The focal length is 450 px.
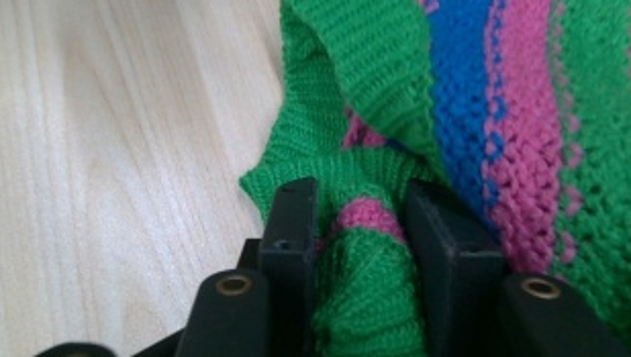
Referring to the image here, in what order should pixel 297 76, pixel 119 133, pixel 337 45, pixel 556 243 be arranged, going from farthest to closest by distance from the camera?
pixel 119 133 > pixel 297 76 > pixel 337 45 > pixel 556 243

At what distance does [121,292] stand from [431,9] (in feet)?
0.35

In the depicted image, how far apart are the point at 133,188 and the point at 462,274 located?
0.327 ft

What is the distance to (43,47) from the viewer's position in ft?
0.47

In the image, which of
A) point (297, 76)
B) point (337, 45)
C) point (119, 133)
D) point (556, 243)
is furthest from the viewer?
point (119, 133)

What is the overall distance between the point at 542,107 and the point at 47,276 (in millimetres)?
133

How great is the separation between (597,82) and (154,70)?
4.75 inches

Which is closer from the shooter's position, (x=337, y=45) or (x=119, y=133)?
(x=337, y=45)

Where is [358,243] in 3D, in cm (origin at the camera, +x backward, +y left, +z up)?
(-8.2, -0.8, -1.2)

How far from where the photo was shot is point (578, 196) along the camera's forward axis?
0.217ft

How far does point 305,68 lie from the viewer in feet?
0.36

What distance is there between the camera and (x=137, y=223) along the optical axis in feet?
0.42

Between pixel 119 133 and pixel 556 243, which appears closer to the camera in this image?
pixel 556 243

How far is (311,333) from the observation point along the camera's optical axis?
0.07 metres

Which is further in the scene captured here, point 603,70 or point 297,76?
point 297,76

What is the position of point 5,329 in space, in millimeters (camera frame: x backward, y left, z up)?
(-122, 86, -42)

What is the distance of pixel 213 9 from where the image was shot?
145 millimetres

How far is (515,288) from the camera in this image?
63 millimetres

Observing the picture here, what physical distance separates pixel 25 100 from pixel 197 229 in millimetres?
71

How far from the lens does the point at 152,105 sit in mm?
137

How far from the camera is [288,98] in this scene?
0.12 m

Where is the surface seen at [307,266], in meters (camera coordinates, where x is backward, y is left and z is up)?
(-0.070, 0.001, -0.014)

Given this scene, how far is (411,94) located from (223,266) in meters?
0.07
